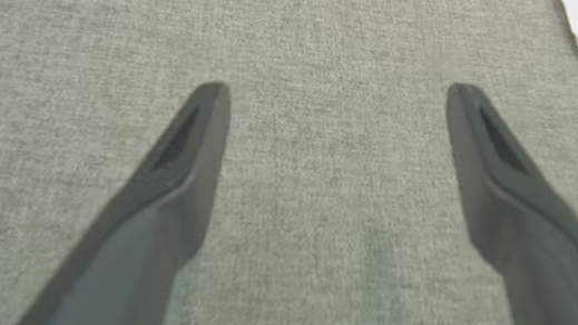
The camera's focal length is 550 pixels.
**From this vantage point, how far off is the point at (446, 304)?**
Around 130 millimeters.

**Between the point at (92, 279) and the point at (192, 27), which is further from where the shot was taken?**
The point at (192, 27).

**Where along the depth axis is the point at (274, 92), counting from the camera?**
Around 146 millimeters.

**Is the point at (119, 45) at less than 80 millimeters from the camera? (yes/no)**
No.

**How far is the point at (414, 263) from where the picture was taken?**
Around 133 millimeters.

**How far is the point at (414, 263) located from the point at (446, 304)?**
Around 11 millimeters.

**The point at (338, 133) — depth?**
Around 144 millimeters.

